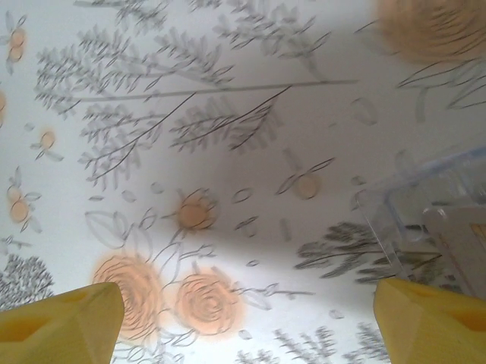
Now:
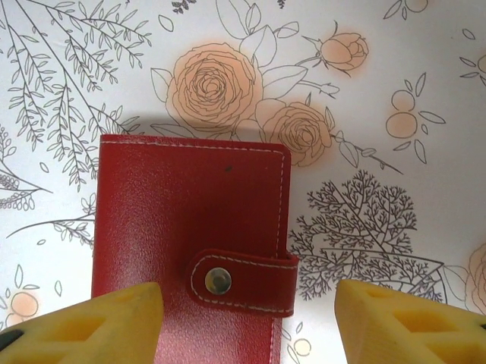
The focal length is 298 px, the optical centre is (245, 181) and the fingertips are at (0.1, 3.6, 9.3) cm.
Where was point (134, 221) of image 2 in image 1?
out of view
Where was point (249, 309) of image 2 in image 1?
out of view
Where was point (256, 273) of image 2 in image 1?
out of view
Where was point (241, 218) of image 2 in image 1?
out of view
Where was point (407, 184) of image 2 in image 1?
[37, 251]
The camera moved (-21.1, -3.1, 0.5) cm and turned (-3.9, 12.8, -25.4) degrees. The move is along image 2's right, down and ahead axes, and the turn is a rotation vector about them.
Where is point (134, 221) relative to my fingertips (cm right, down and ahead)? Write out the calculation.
Same point in image 1: out of view, so can't triangulate
Depth by eye ≈ 11.2 cm
Right of the camera = (x − centre x) × depth / focal length = (134 − 245) × 11.2 / 298 = -4.2 cm
Down from the camera = (y − centre y) × depth / focal length = (221 − 181) × 11.2 / 298 = 1.5 cm
Offset = (right, down, depth) − fingertips = (-4.2, 1.5, 11.2) − (0.1, 3.6, 9.3) = (-4.3, -2.1, 1.9) cm
Between the fingers? no
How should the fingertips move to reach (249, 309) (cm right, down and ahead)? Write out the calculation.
Same point in image 1: out of view, so can't triangulate
Depth by eye ≈ 10.7 cm
Right of the camera = (x − centre x) × depth / focal length = (249 − 245) × 10.7 / 298 = 0.1 cm
Down from the camera = (y − centre y) × depth / focal length = (309 − 181) × 10.7 / 298 = 4.6 cm
Offset = (right, down, depth) − fingertips = (0.1, 4.6, 10.7) − (0.1, 3.6, 9.3) = (0.0, 1.0, 1.4) cm
Between the fingers? maybe
